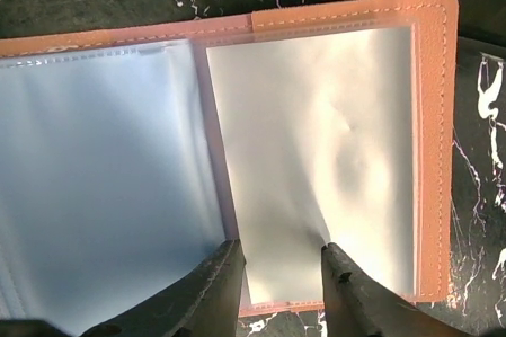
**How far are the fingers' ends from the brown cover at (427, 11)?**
8.6 centimetres.

